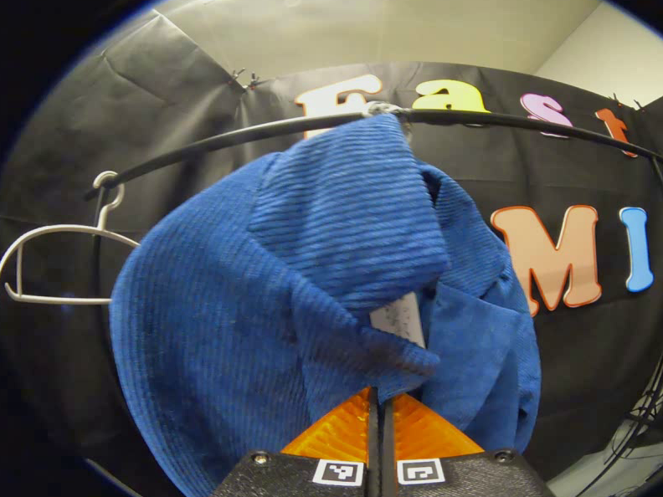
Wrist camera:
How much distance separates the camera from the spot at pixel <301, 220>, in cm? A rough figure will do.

11 centimetres

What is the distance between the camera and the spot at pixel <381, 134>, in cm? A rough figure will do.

12 centimetres

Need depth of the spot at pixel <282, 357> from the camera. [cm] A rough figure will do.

11 centimetres

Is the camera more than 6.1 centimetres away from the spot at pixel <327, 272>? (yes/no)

yes

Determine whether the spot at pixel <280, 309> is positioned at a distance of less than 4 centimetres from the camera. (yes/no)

no

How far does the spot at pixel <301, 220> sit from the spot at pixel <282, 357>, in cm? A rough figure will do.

7 centimetres

